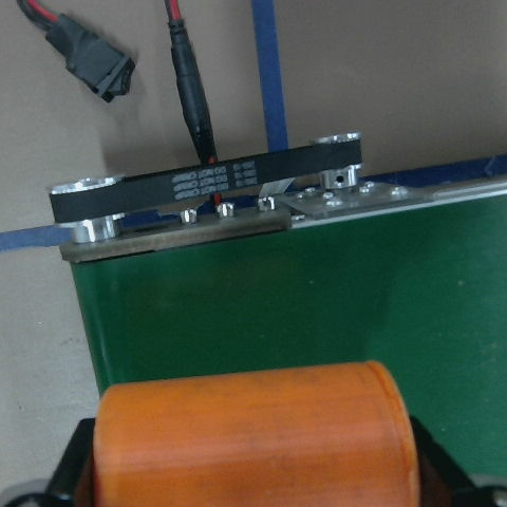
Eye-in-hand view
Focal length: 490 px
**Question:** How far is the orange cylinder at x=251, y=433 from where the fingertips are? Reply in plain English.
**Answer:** The separation between the fingertips and the orange cylinder at x=251, y=433 measures 5.1 cm.

